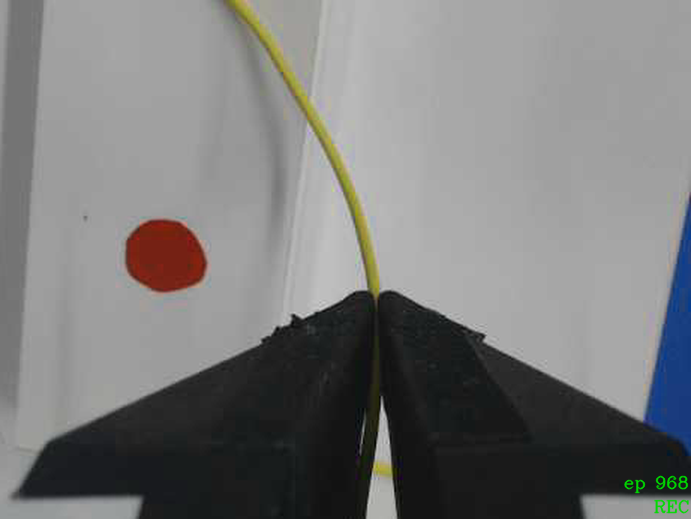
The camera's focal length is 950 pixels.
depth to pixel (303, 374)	4 inches
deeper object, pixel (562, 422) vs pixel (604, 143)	pixel (604, 143)
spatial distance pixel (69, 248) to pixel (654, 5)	5 inches
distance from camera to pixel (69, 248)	8 inches
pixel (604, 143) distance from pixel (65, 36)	5 inches
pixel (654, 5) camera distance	8 inches
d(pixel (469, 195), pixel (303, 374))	5 inches
